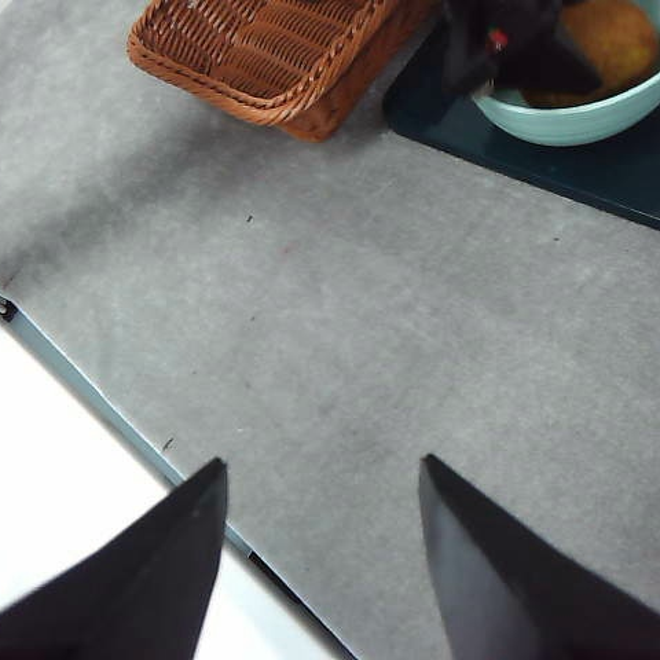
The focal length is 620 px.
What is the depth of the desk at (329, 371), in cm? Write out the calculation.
Actual span ≈ 25.4 cm
Endpoints: (250, 543), (432, 150)
Span in pixels = √((432 − 250)² + (543 − 150)²) = 433 px
Distance = focal length × actual span ÷ span in pixels = 620 × 25.4 ÷ 433 = 36.4 cm
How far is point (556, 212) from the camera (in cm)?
33.7
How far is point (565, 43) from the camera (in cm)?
28.9
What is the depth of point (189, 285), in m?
0.418
